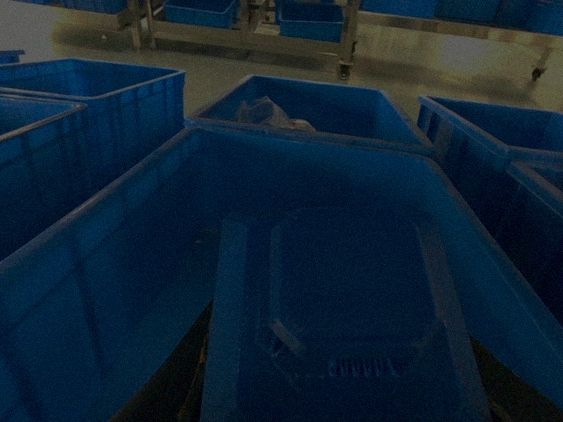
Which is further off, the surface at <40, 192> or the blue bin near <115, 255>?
The surface at <40, 192>
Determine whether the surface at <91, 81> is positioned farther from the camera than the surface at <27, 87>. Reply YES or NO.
YES
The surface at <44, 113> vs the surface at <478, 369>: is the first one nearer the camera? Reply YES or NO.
NO
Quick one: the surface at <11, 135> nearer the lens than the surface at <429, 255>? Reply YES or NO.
NO
